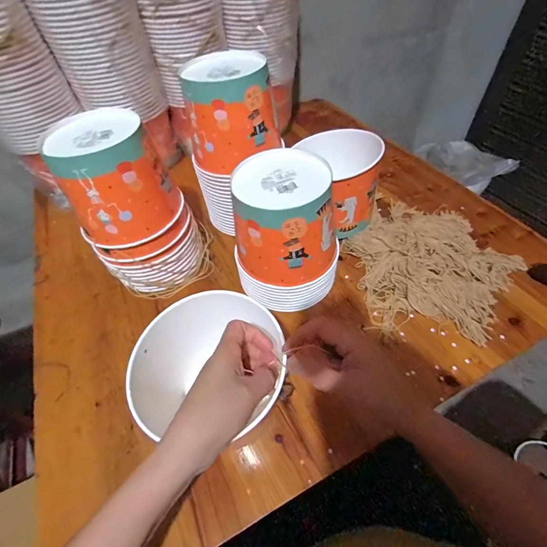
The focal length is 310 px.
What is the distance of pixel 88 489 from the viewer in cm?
36.7

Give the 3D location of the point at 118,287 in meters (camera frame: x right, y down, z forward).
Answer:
(-0.289, 0.026, 0.572)

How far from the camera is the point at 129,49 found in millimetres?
585

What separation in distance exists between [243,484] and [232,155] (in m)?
0.456

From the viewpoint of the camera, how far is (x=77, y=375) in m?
0.469

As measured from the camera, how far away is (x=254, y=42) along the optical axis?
0.654 metres

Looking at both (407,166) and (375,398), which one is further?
(407,166)

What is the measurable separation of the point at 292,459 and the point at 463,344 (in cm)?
28.7

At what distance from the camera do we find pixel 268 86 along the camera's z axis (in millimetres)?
454

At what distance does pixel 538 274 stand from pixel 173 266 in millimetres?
595

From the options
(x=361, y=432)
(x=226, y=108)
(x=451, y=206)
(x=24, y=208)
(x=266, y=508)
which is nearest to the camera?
(x=266, y=508)

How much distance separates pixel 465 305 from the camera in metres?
0.462

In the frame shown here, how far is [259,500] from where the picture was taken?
35.4 centimetres

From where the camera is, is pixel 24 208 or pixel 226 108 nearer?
pixel 226 108

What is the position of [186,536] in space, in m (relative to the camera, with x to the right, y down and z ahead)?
(-0.097, 0.292, 0.341)

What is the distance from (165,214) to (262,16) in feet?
1.535

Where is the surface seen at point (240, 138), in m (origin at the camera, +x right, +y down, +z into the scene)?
(-0.050, -0.207, 0.469)

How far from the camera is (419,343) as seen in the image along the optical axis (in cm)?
44.8

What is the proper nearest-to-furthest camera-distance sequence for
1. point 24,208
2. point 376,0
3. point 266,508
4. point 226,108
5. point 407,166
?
point 266,508 → point 226,108 → point 407,166 → point 24,208 → point 376,0

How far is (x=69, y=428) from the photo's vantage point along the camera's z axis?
420 mm

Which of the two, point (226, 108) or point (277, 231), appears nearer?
point (277, 231)

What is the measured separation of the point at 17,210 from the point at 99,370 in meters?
0.683

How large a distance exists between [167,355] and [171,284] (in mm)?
206
